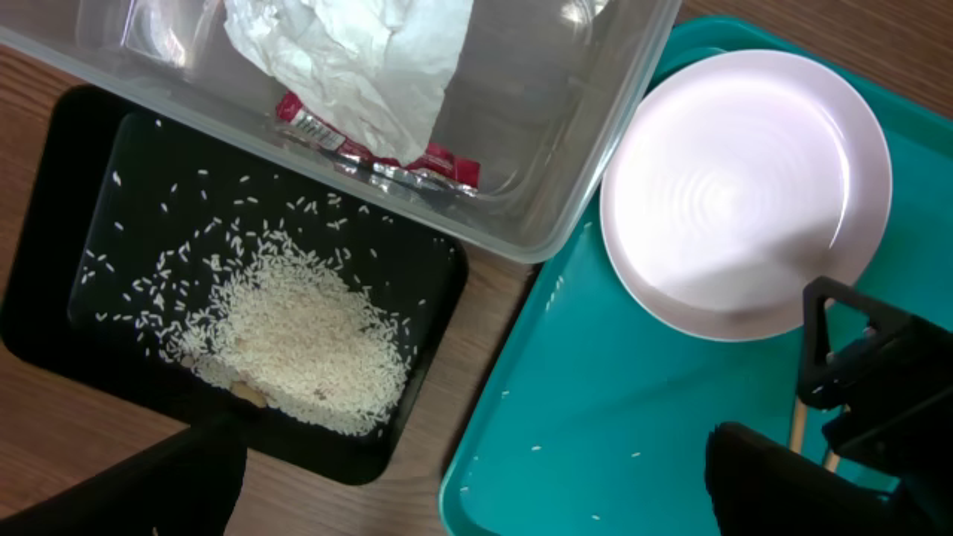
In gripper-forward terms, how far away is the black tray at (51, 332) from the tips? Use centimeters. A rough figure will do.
21 cm
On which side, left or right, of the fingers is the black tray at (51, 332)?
Left
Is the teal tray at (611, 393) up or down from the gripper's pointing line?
Down
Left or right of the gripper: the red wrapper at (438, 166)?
Left
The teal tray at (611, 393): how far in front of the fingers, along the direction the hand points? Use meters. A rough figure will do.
0.21 m
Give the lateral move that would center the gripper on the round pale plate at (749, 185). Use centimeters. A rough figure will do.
18 cm to the right
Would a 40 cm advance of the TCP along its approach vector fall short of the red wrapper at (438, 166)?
No
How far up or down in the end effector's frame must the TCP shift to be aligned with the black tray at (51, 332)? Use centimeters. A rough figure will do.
12 cm down
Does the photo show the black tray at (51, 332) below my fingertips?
No
